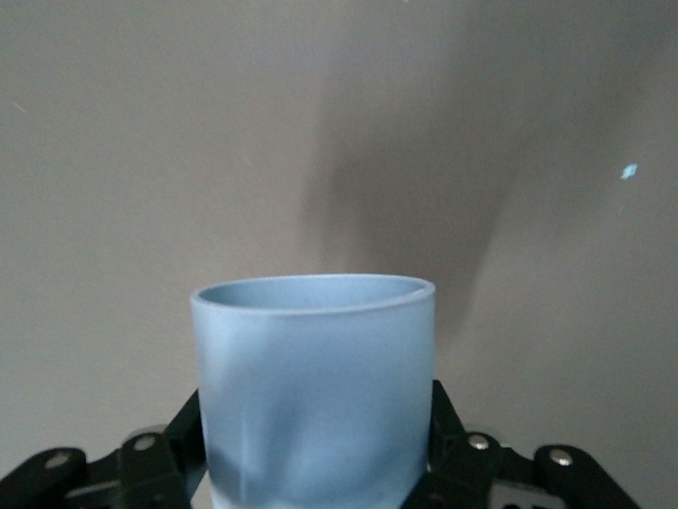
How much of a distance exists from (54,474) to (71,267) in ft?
0.543

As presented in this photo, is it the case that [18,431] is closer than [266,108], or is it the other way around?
[266,108]

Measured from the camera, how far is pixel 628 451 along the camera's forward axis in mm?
258

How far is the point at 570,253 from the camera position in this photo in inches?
8.86

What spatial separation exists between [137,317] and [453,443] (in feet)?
0.649

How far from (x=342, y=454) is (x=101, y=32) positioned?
0.725 ft

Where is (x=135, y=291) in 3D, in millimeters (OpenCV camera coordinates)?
(-119, 20, 234)

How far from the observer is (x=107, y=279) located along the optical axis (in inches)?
9.16

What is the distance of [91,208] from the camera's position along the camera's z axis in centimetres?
22.2

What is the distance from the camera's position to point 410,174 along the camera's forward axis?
215 millimetres

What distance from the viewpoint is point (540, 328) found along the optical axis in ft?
0.777

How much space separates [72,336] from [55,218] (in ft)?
0.233

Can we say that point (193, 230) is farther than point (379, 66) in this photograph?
Yes

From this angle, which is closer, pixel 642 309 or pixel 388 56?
pixel 388 56

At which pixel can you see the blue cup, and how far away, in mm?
(316,386), 98 mm

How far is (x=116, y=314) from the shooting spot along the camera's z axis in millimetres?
238

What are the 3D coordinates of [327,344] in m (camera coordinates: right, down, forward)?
(-0.003, 0.021, 0.097)

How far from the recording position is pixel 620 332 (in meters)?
0.237
